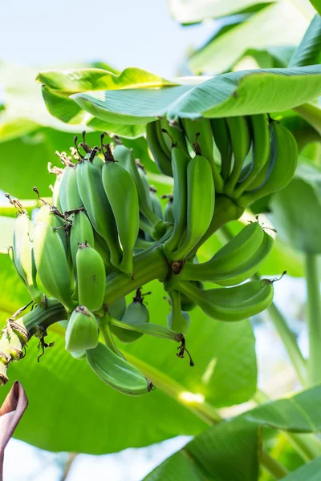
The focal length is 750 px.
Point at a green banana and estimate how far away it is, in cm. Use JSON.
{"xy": [123, 208], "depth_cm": 81.3}
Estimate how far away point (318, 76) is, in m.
0.764
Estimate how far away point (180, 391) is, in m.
1.128
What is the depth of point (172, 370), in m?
1.144
